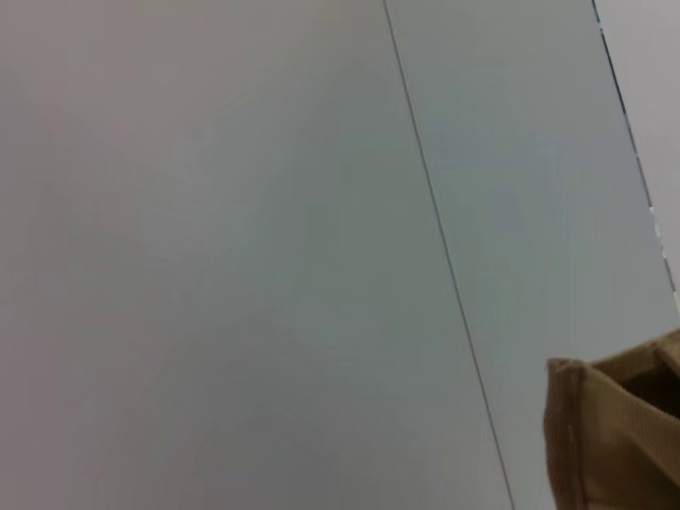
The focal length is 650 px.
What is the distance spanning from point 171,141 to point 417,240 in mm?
224

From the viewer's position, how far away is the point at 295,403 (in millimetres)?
448

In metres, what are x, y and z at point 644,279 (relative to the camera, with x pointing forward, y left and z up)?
(0.772, -0.367, -0.026)

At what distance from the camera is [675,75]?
774 mm

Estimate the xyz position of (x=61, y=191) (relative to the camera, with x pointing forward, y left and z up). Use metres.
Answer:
(0.375, 0.156, 0.038)

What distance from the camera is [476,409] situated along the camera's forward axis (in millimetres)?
555

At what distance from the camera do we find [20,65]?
37.5 centimetres

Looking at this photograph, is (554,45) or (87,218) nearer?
(87,218)

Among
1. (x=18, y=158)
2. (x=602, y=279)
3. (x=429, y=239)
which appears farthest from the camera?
(x=602, y=279)

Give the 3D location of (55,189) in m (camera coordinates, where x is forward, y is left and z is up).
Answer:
(0.374, 0.159, 0.039)

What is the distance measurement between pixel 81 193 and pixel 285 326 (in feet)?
0.521

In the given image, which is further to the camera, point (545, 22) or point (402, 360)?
point (545, 22)

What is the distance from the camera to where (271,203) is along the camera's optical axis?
462 millimetres

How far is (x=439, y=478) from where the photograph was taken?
1.694ft

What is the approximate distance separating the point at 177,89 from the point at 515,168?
1.192ft

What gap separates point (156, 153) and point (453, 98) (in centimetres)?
31.3

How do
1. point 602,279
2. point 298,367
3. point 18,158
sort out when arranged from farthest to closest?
1. point 602,279
2. point 298,367
3. point 18,158

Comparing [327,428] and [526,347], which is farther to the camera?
[526,347]

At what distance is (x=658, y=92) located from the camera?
0.789 meters

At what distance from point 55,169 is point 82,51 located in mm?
79

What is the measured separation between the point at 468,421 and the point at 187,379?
0.257 metres

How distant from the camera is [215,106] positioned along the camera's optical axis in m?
0.449

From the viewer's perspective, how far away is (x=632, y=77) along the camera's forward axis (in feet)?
2.640
